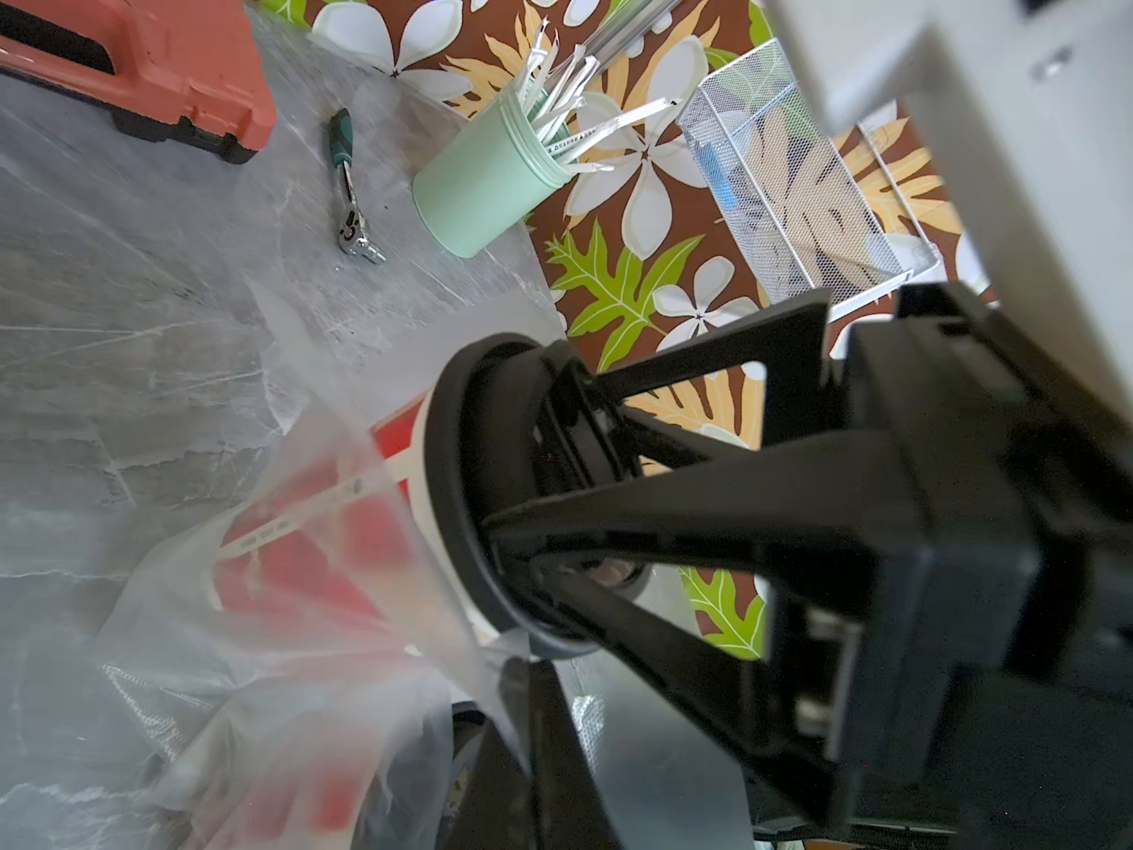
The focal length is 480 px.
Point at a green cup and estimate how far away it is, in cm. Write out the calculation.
Position in the image: (493, 175)
Opposite edges: (425, 225), (535, 136)
Apparent size = √((535 - 425)² + (225 - 136)²) = 141 px
Actual size ≈ 15.1 cm
Depth = focal length · actual size / apparent size = 480 · 15.1 / 141 = 51.4 cm
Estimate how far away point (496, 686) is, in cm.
8.6
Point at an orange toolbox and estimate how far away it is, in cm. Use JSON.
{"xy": [162, 60], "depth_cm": 28.4}
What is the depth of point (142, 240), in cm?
30.1
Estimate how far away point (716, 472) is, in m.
0.082
